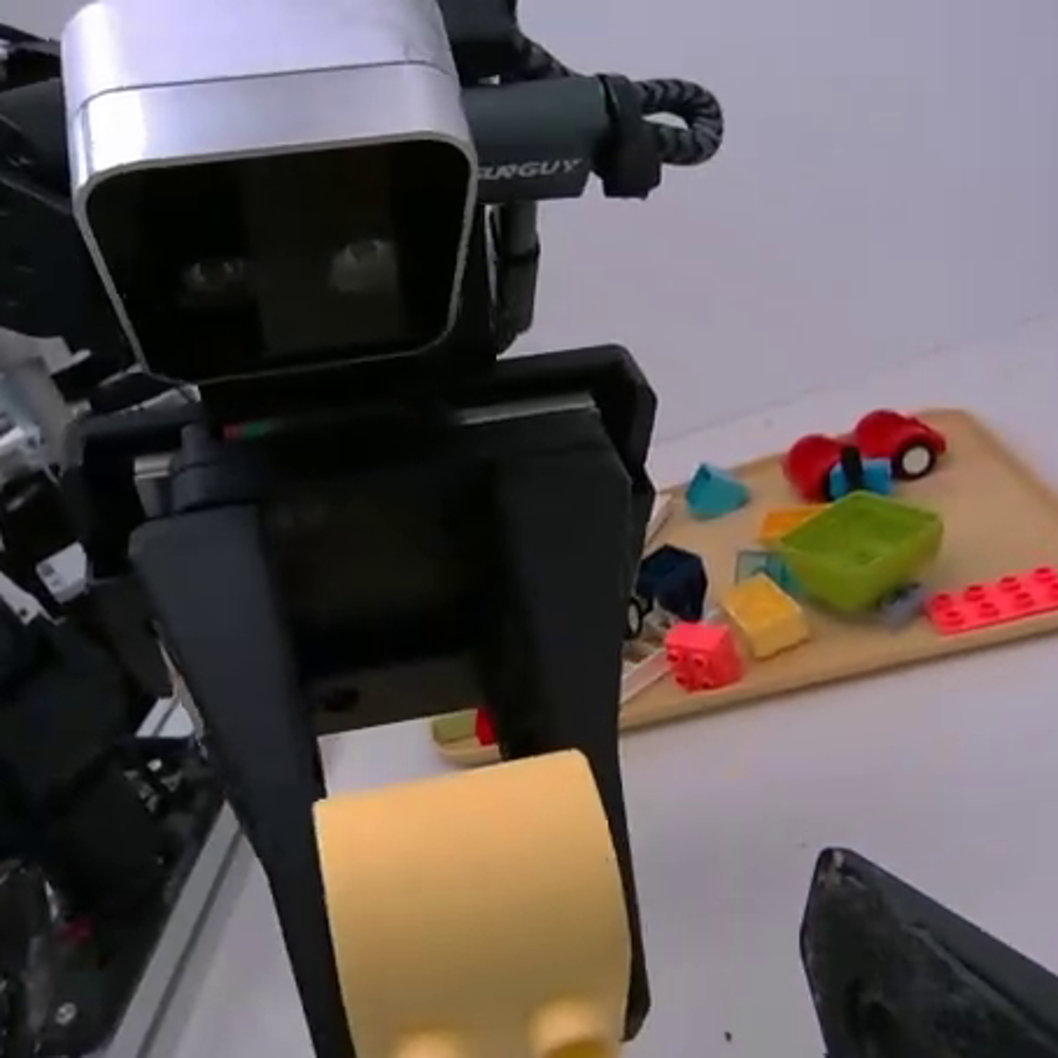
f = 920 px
Q1. Would the green block @ (863, 553) make it through a 0.15 m-wide passage? Answer in JSON.
A1. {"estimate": true}

Q2. For the log: distance between the flat red brick @ (1005, 597) and the green block @ (863, 553) (m)? Answer in JSON.
A2. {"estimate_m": 0.074}

